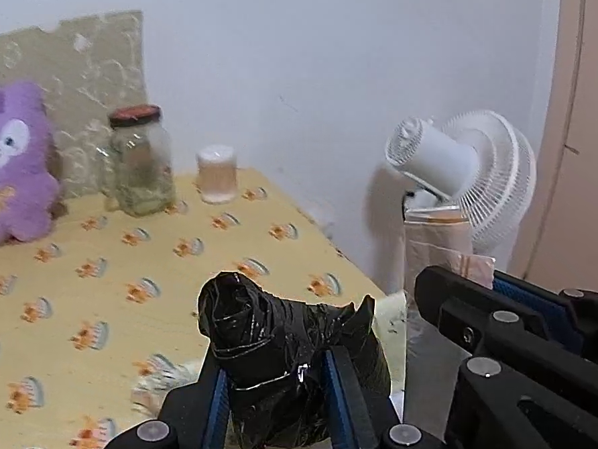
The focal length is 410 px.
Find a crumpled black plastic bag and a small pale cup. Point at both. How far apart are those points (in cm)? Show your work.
Crumpled black plastic bag: at (289, 356), depth ≈ 11.0 cm
Small pale cup: at (218, 174), depth ≈ 56.9 cm
Gap in the image plane ≈ 15.5 cm
Depth gap = 56.9 - 11.0 = 45.9 cm
Straight-line distance = √(gap in the image plane² + depth gap²) = √(15.5² + 45.9²) = 48.4 cm
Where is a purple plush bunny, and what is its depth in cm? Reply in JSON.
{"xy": [10, 164], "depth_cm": 45.2}
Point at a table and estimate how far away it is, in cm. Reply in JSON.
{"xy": [15, 288], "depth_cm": 40.8}
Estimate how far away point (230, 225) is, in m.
0.529
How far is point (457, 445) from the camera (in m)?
0.069
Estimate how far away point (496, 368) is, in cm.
7.5
